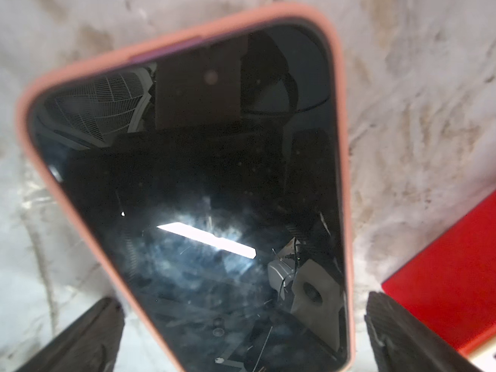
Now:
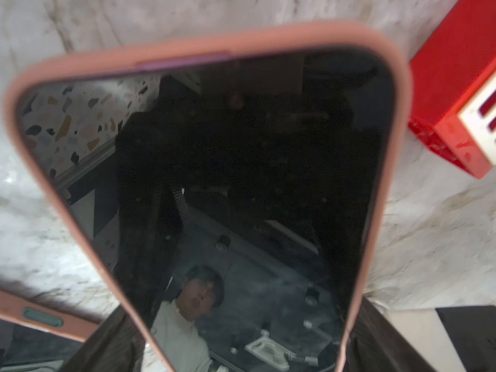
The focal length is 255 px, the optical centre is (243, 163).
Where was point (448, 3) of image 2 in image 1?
[465, 208]
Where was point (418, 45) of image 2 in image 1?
[429, 241]
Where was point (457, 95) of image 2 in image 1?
[468, 335]
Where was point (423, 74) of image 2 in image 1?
[431, 280]
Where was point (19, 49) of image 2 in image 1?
out of view
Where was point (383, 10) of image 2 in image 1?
[387, 211]
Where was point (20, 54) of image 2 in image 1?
out of view
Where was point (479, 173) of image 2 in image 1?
out of view
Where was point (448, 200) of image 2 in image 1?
out of view
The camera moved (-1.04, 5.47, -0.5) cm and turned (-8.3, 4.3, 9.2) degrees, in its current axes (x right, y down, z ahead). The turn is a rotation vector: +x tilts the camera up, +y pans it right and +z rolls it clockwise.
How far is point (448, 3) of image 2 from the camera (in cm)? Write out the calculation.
Match in image 1: (465, 208)
Lens distortion: small, but non-square pixels can throw off triangulation
Depth ≈ 11.4 cm
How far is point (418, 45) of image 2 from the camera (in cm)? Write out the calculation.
Match in image 1: (429, 241)
Lens distortion: small, but non-square pixels can throw off triangulation
Depth ≈ 12.1 cm
